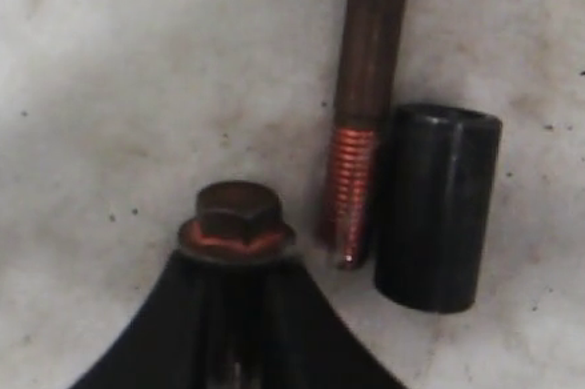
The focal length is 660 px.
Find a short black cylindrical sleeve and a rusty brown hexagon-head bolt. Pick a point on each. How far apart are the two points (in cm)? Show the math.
Short black cylindrical sleeve: at (437, 208), depth ≈ 11.1 cm
Rusty brown hexagon-head bolt: at (237, 223), depth ≈ 11.0 cm
Offset in the image plane ≈ 3.4 cm
Depth offset = 11.1 − 11.0 = 0.1 cm
Straight-line distance = √(offset in the image plane² + depth offset²) = √(3.4² + 0.1²) = 3.4 cm
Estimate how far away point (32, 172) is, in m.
0.117
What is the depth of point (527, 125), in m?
0.126
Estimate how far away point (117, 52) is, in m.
0.114
